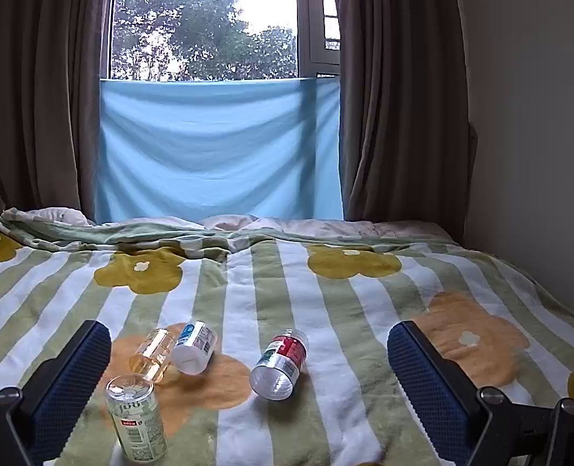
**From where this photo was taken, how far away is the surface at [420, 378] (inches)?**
3.5

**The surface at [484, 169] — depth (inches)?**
45.1

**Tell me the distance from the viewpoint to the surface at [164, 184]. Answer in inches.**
52.2

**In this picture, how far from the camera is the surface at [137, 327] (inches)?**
23.4

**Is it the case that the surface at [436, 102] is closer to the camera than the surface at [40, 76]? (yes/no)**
No

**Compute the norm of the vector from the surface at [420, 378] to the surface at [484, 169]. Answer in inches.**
52.4

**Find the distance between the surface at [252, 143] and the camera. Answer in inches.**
53.1

